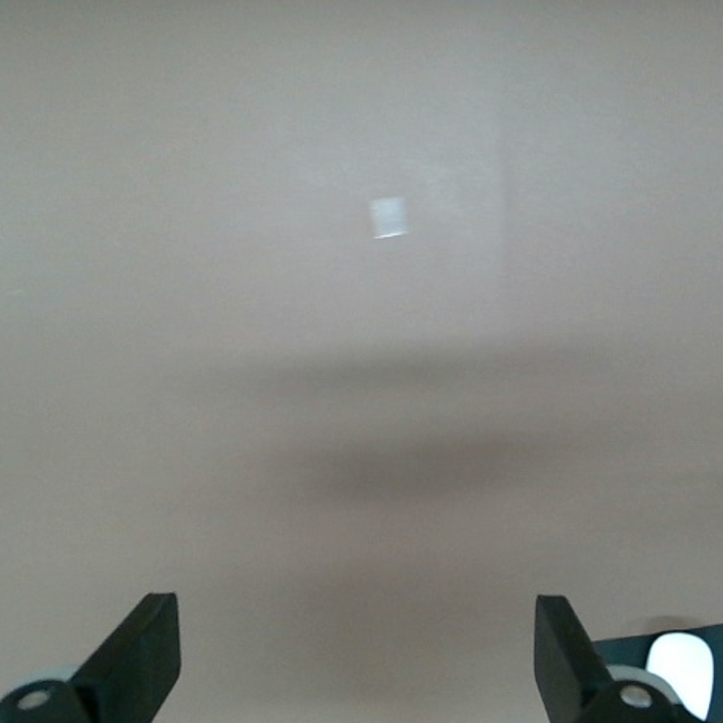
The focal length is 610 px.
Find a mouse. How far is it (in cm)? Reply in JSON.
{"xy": [680, 672], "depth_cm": 53.7}
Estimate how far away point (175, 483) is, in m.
0.539
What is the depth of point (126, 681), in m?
0.123
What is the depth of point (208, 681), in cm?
58.0
